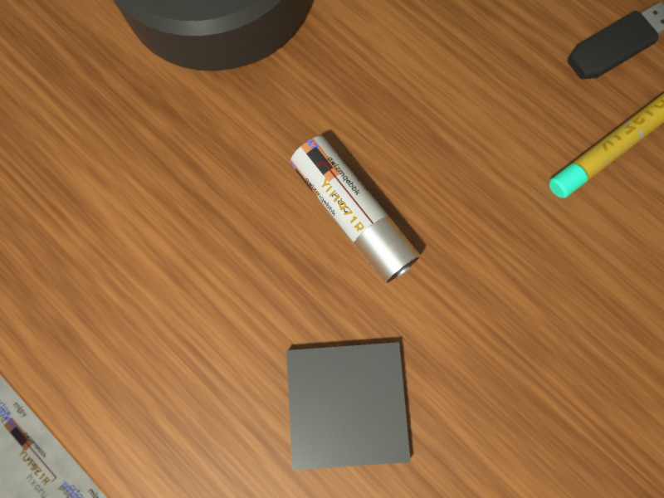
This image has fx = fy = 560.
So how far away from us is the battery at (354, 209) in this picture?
222 mm.
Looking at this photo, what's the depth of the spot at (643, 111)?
238 mm.
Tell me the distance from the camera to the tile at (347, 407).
218 mm.
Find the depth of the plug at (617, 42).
246 mm.
